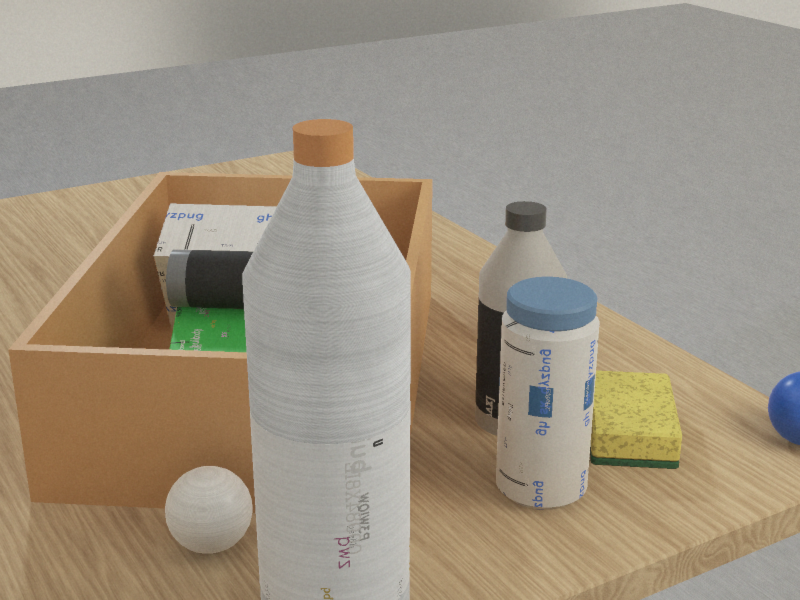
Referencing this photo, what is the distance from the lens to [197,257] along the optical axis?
93.4 centimetres

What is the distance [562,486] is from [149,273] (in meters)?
0.456

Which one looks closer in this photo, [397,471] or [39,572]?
[397,471]

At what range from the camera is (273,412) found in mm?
626

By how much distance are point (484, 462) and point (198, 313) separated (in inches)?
9.88

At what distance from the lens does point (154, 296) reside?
3.651 feet

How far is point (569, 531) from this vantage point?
0.818 meters

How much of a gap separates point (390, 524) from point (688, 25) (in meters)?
6.048

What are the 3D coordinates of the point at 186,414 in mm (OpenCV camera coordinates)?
(-143, 77, 810)

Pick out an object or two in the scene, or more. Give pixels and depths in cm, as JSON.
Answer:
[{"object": "bottle", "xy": [329, 384], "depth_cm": 60.9}, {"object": "sponge", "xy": [635, 421], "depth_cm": 89.6}]

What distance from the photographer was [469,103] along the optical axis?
487.2 centimetres

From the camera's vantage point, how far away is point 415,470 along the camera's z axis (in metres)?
0.888

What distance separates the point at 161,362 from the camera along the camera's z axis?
0.796 m

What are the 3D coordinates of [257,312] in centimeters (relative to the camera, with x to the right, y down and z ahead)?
(-7.2, 0.6, 61.0)

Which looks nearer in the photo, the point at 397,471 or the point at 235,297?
the point at 397,471

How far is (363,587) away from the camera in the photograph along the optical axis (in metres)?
0.665

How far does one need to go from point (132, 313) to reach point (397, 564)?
45.5 cm

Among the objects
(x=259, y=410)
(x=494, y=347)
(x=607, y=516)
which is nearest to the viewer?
(x=259, y=410)
